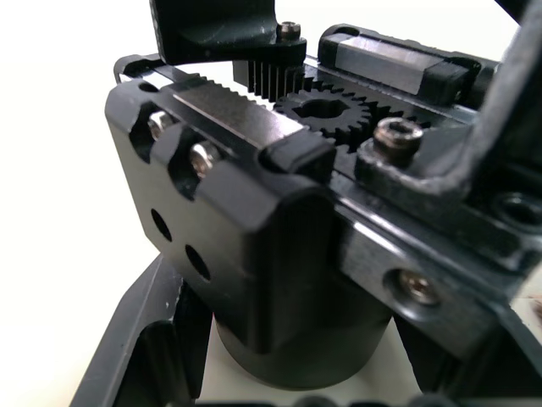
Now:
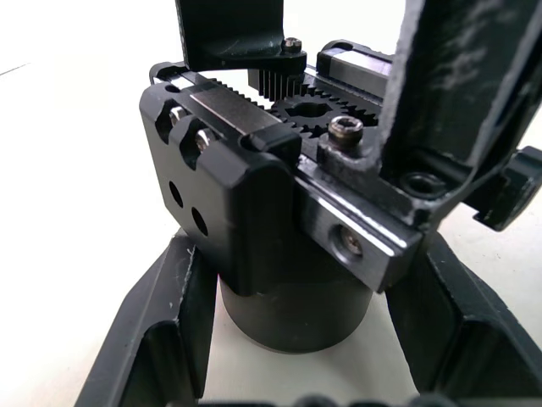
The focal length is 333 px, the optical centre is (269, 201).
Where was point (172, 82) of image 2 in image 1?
[145, 79]
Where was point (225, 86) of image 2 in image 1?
[213, 83]
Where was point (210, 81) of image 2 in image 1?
[194, 77]
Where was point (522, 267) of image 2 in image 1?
out of view
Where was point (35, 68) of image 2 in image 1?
out of view
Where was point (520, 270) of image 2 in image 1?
out of view
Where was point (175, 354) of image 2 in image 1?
on the gripper
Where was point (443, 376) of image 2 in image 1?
on the gripper
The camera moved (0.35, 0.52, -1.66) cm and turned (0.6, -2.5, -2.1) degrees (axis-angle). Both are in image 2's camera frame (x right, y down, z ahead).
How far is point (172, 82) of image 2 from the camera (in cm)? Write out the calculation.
Match in image 1: (145, 79)
Lens distortion: small
With the camera's turn undone = (145, 79) rotated by (-0.6, 2.5, 2.1) degrees = (166, 81)
Shift in x = 166 − 172 = -6 px, too small to triangulate
Depth by eye ≈ 7.4 cm
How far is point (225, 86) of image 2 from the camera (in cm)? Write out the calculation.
Match in image 1: (213, 83)
Lens distortion: small
With the camera's turn undone = (213, 83) rotated by (-0.6, 2.5, 2.1) degrees = (232, 86)
Shift in x = 232 − 225 = 7 px, too small to triangulate
Depth by eye ≈ 7.1 cm
